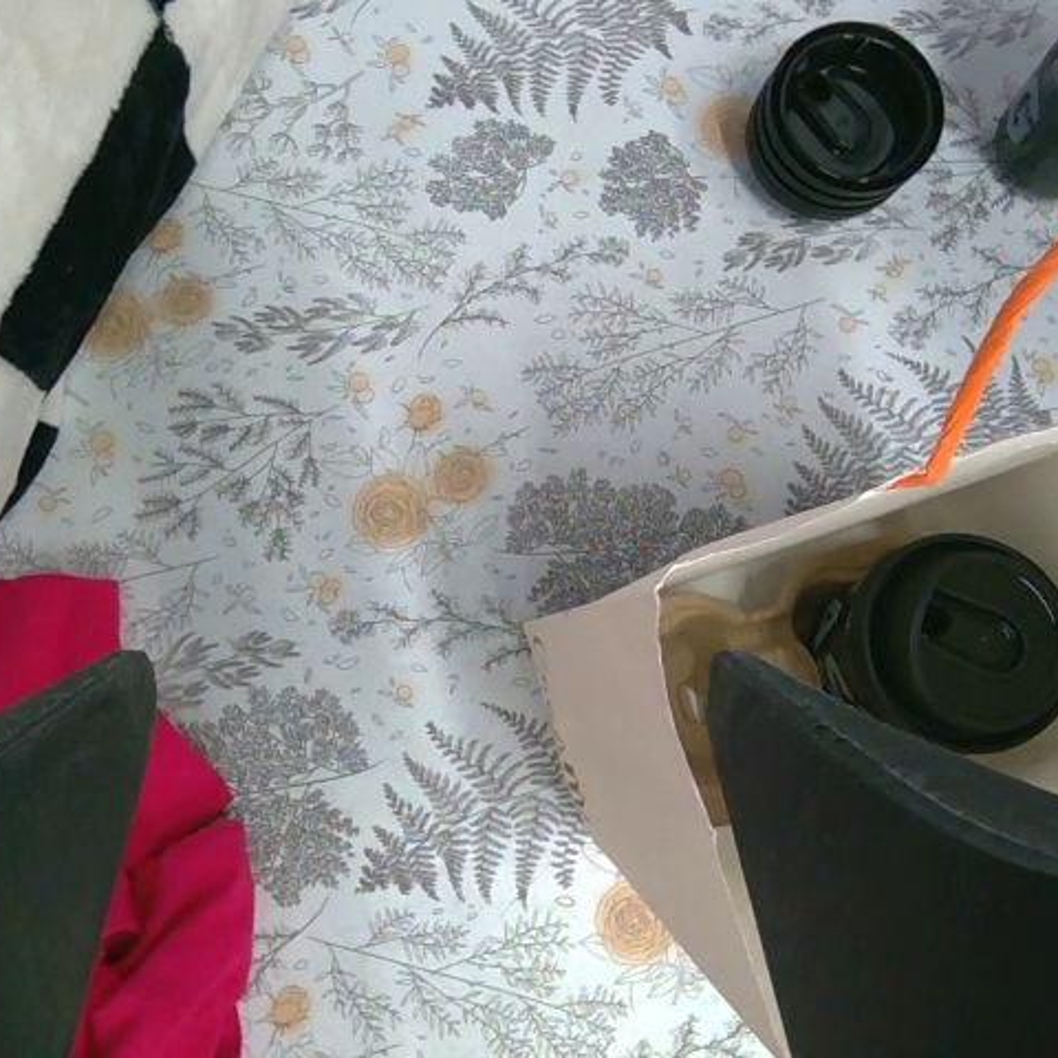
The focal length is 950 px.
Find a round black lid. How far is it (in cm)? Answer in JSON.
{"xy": [973, 649], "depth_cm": 36.5}
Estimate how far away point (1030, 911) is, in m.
0.068
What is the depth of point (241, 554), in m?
0.492
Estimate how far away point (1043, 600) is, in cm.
37.1
